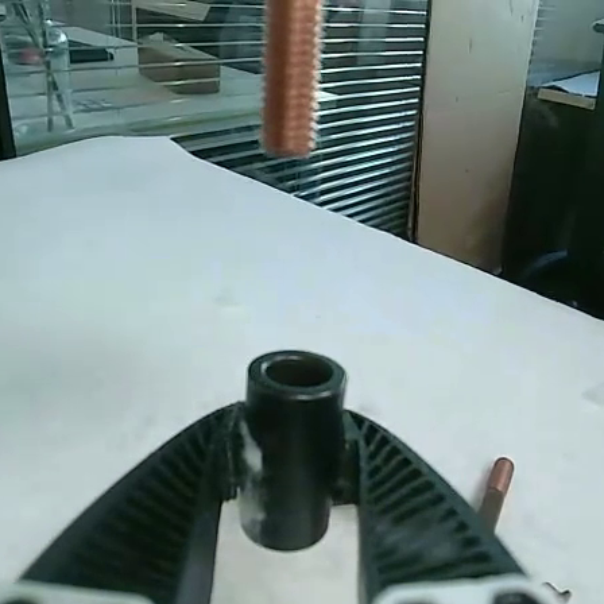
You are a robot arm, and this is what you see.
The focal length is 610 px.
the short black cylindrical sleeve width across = 21 millimeters
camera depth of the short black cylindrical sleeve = 119 millimeters
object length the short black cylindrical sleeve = 43 millimeters
